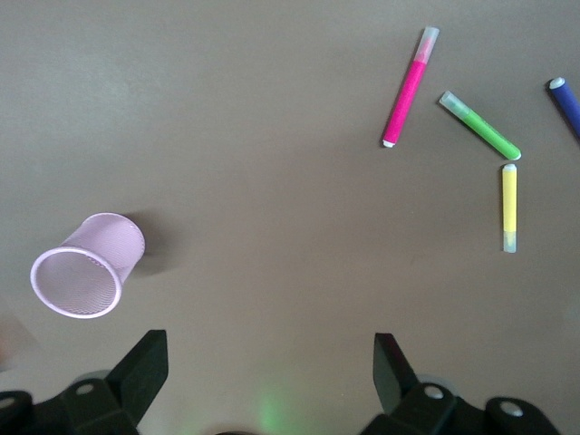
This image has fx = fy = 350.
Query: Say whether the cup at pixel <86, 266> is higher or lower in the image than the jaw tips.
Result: higher
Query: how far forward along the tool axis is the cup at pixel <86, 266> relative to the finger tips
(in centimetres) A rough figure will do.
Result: 28 centimetres
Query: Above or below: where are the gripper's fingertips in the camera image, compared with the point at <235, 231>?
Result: below
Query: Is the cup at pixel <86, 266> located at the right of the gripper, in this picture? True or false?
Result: false
